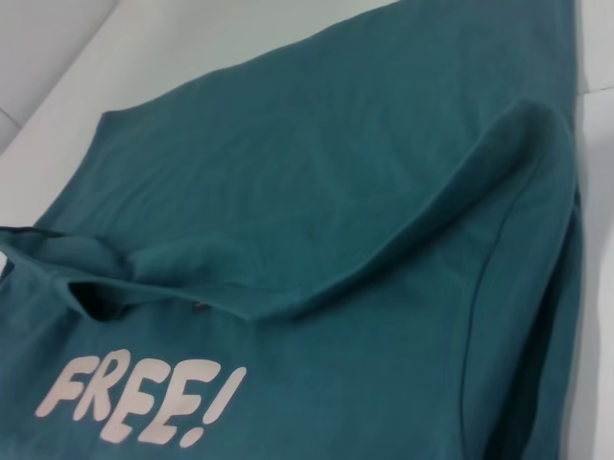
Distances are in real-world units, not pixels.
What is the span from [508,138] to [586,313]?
0.353 ft

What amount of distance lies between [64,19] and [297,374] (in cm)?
91.7

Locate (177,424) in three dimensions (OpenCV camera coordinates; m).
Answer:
(-0.075, 0.107, 0.327)

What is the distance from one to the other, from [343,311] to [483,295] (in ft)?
0.251

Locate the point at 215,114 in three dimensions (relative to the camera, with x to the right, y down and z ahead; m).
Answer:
(-0.095, -0.116, 0.570)

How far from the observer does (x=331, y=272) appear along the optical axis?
34.1 centimetres

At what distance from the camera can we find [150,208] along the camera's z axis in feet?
1.695

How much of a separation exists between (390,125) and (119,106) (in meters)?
0.450

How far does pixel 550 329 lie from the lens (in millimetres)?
254

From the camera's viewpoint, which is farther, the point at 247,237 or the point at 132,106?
the point at 132,106

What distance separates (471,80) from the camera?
15.44 inches

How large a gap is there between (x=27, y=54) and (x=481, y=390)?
0.942 m

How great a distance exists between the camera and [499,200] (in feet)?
1.015

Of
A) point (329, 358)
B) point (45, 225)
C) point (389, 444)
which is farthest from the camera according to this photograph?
point (45, 225)

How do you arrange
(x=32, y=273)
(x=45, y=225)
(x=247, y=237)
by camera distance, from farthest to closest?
(x=45, y=225)
(x=32, y=273)
(x=247, y=237)

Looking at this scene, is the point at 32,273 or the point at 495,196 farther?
the point at 32,273

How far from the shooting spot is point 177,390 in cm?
34.5

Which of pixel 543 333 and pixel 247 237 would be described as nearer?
pixel 543 333

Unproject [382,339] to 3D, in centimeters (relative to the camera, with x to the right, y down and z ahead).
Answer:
(3.5, 5.4, 29.0)

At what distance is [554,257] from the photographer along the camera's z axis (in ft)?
0.880

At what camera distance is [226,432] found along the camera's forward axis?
30.5 cm

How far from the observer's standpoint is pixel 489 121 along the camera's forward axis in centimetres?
35.6

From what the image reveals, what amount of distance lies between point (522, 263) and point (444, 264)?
1.52 inches
